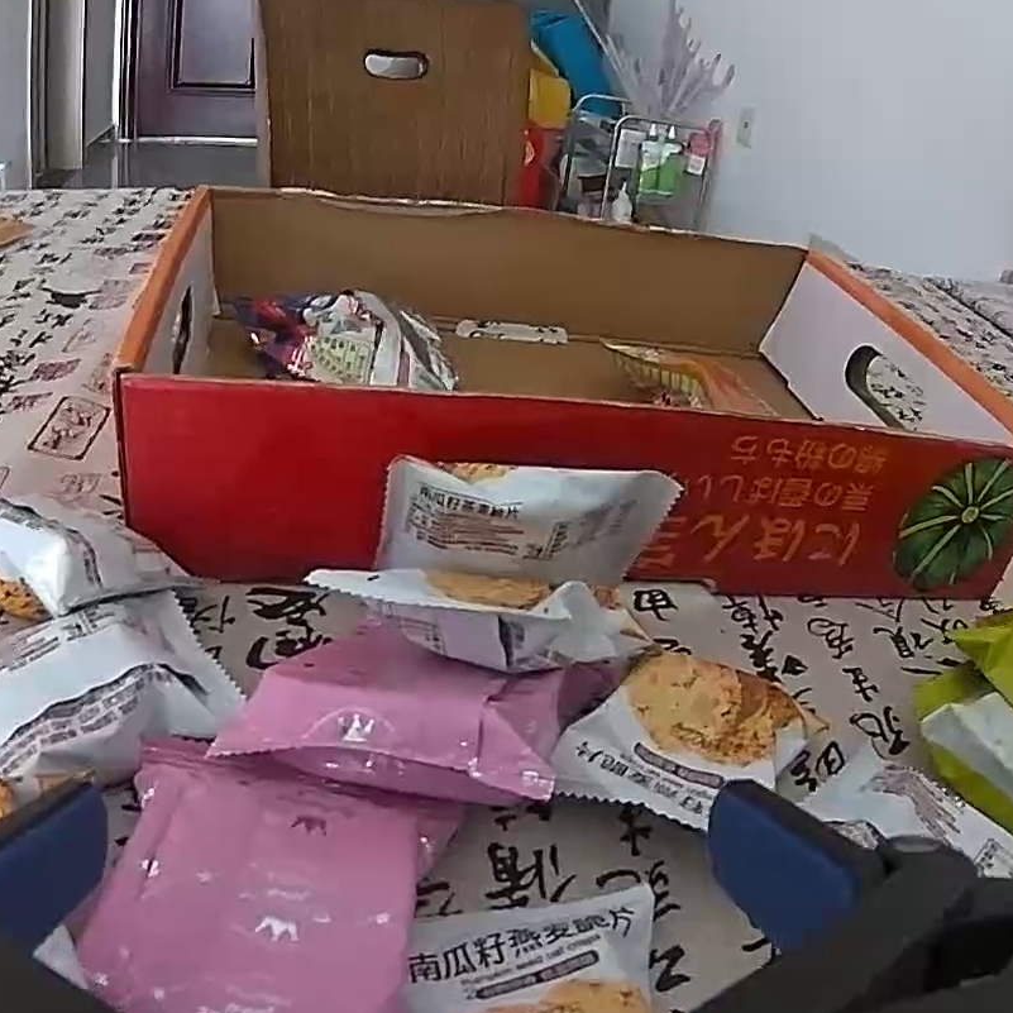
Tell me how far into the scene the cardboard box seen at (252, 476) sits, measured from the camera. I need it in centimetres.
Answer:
26.5 centimetres
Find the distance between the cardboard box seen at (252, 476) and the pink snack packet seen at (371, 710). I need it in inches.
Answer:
3.7 inches
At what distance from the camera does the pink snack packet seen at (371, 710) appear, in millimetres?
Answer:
196 millimetres
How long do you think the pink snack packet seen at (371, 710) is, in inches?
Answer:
2.8 inches
